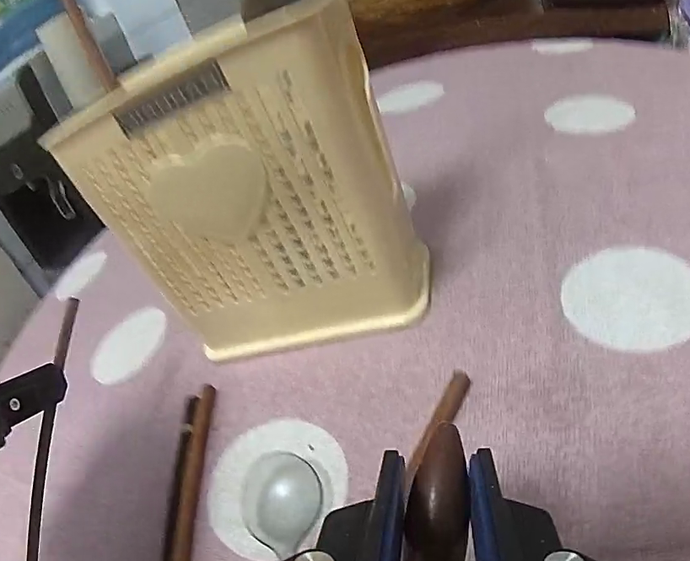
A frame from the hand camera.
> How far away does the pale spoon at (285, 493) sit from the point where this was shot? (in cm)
Somewhere near 21 cm.
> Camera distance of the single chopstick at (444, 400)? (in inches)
About 8 in.
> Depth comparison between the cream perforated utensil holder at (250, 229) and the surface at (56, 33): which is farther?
The surface at (56, 33) is further away.
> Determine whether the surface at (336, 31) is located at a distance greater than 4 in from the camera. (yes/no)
Yes
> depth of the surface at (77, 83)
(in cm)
About 78 cm.
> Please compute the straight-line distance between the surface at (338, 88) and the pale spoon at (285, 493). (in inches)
About 6 in apart.
